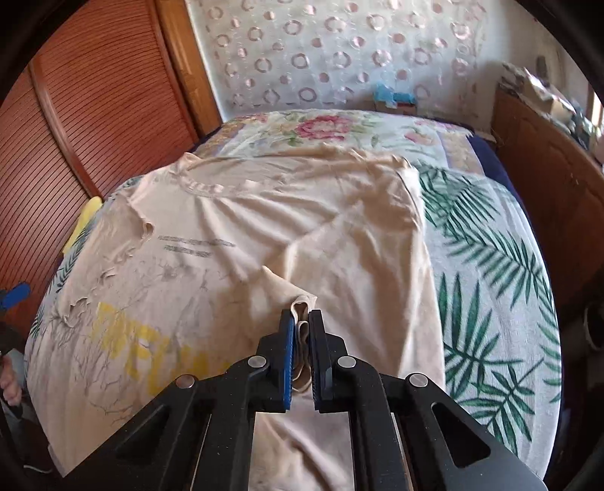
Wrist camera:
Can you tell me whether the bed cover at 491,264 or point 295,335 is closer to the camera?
point 295,335
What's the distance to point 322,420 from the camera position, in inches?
3.6
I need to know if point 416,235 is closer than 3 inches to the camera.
no
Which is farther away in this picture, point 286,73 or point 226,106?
point 226,106
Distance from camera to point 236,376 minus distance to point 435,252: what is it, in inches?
-3.0
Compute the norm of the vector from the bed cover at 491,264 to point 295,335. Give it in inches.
5.9
